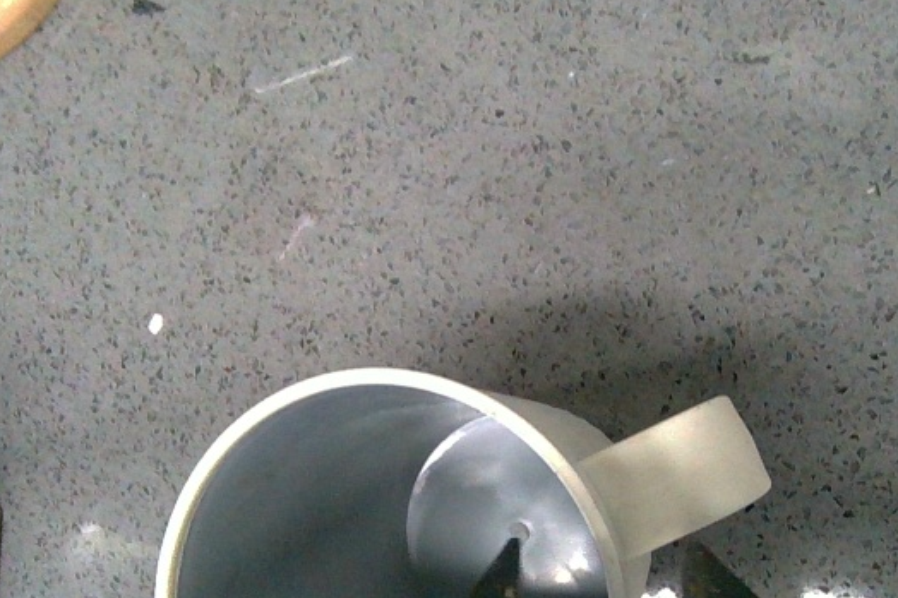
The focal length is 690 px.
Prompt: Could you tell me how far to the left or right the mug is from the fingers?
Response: left by 53 millimetres

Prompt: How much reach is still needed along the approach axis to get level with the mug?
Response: 48 millimetres

